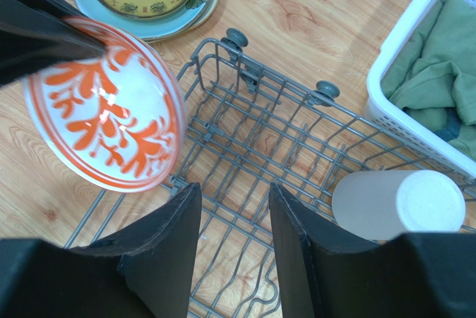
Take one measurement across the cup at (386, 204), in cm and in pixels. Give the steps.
Physical size ≈ 13.9 cm
Endpoints: (332, 206), (464, 203)
Apparent size = √((464 − 332)² + (206 − 203)²) = 132 px
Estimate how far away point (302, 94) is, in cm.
32.7
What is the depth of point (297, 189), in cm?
37.9
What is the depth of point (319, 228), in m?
0.087
